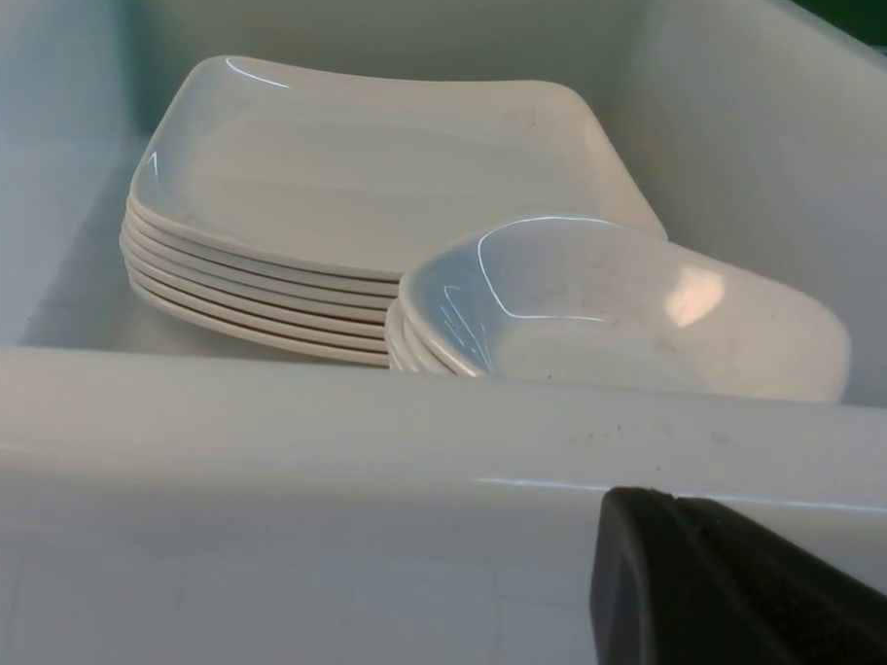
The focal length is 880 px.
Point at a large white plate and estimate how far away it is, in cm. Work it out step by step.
Position in the image: (324, 172)
Edge pixels: (145, 155), (642, 195)
Apparent span = sqrt((642 - 145)**2 + (195 - 155)**2) = 499 px
Real span ~ 25.1 cm
Distance = focal length * real span / apparent span = 880 * 25.1 / 499 = 44.3 cm
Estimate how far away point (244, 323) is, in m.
0.370
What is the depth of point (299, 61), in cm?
56.2
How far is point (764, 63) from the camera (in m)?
0.418
